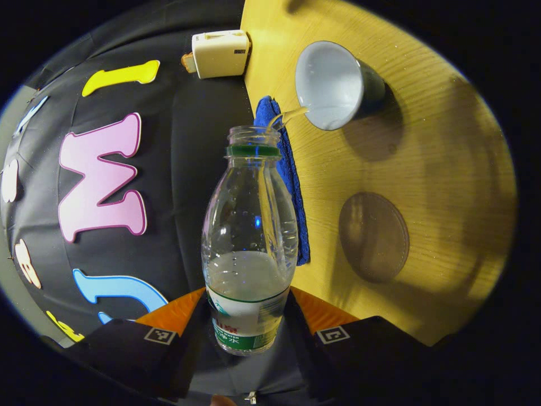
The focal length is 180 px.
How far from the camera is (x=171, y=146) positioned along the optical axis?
0.382m

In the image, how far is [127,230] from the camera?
12.66 inches

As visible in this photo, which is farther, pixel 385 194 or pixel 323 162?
pixel 323 162

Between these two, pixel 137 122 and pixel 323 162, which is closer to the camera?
pixel 323 162

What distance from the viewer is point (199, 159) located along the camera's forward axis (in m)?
0.405

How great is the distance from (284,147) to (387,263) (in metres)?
0.286

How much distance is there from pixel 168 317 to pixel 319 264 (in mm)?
269

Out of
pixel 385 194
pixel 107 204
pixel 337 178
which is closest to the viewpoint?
pixel 385 194

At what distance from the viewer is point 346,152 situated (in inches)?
7.35

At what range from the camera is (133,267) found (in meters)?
0.317

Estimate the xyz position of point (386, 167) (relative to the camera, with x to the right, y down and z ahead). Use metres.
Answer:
(0.108, -0.036, 0.138)

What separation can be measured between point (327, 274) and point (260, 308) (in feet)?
0.699

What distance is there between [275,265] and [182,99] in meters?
0.571

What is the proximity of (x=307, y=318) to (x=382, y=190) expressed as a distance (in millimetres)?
139

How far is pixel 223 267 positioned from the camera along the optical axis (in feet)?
0.289

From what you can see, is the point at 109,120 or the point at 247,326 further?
the point at 109,120

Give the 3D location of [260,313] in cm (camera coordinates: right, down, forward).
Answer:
(-0.3, 7.8, 9.3)

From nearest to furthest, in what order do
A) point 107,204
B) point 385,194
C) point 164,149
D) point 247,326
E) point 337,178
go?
1. point 247,326
2. point 385,194
3. point 337,178
4. point 107,204
5. point 164,149

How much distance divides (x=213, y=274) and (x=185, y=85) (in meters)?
0.610

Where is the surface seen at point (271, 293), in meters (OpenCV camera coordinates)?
(0.003, 0.059, 0.092)

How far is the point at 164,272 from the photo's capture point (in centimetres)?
35.0

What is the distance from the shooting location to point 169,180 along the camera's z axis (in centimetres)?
37.3

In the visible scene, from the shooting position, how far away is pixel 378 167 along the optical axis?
0.483 feet
